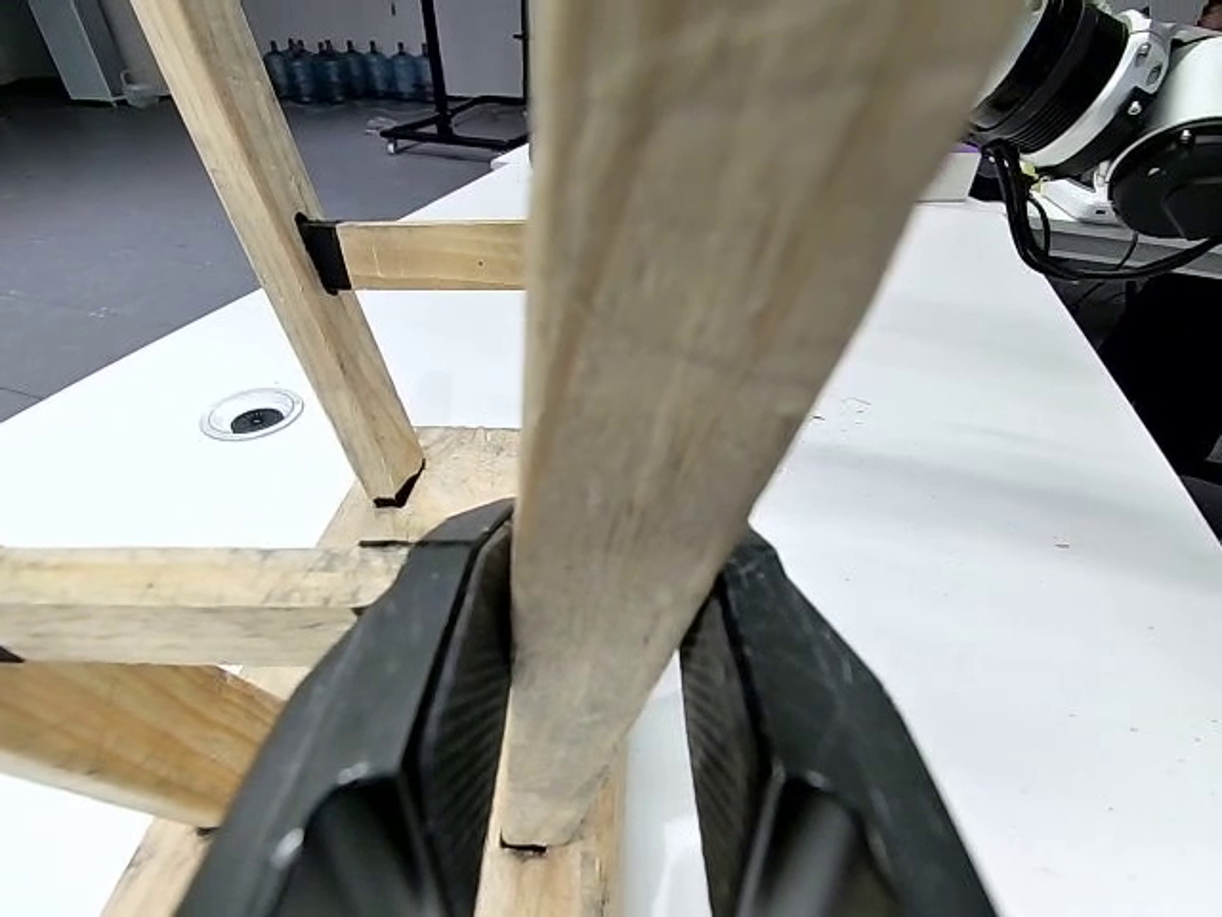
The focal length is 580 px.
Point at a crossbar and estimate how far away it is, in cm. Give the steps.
Pixel: (430, 251)
Endpoints: (421, 223), (422, 289)
Size in the image = √((422 - 421)² + (289 - 223)²) = 66 px
True size ≈ 2.3 cm
Distance from the camera = focal length · true size / size in the image = 580 · 2.3 / 66 = 20.2 cm
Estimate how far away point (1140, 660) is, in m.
0.249
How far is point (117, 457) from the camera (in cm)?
33.1
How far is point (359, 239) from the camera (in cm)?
21.1
